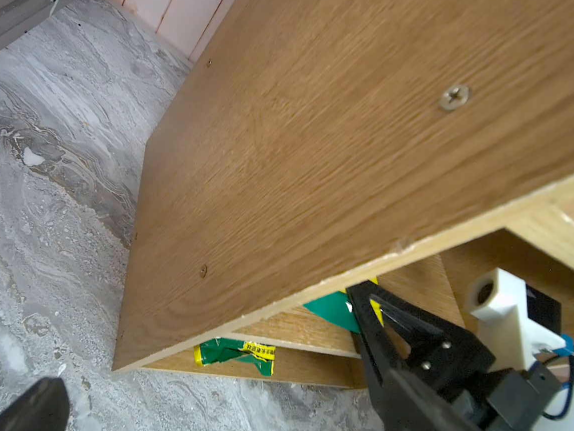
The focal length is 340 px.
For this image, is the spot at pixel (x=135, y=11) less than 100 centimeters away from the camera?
yes
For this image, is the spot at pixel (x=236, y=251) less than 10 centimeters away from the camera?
no
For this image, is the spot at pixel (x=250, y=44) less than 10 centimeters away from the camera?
no
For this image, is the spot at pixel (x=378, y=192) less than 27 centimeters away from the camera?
yes
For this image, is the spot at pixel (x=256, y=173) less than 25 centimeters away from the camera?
yes
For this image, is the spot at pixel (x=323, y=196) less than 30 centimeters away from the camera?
yes
